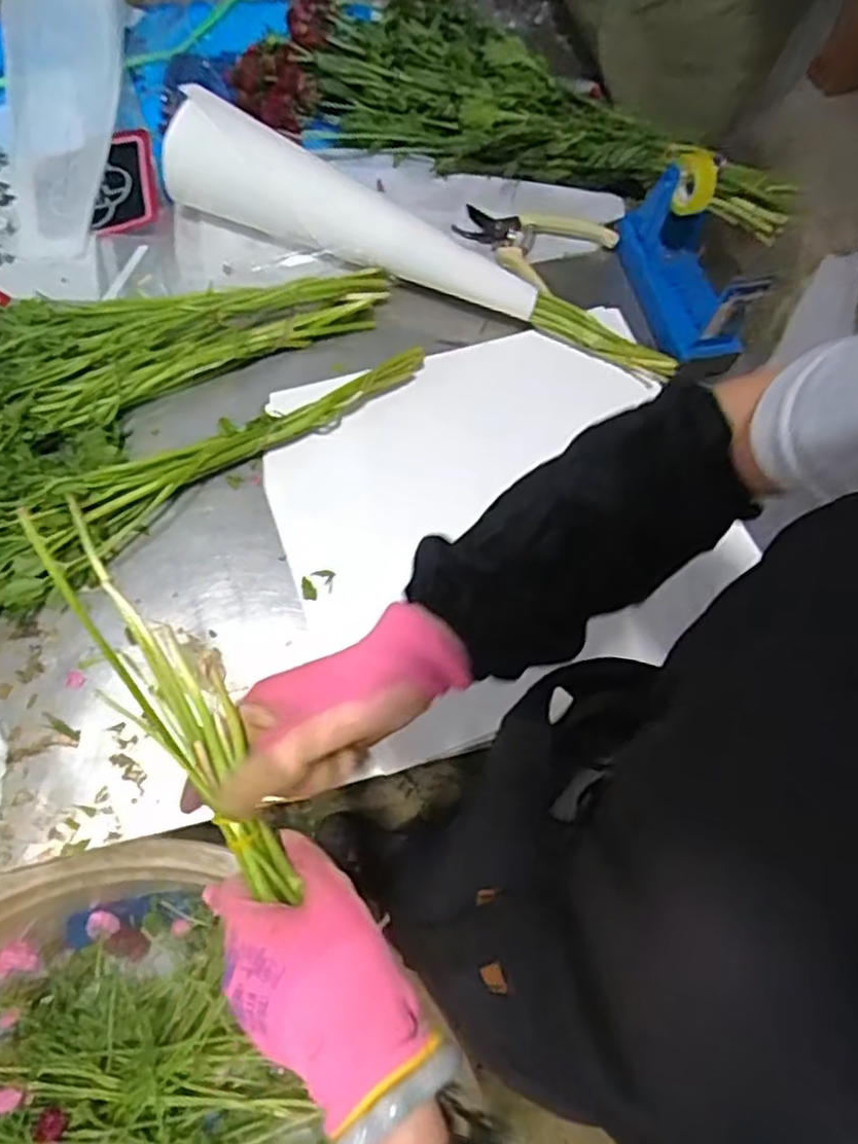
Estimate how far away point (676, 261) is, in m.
0.696
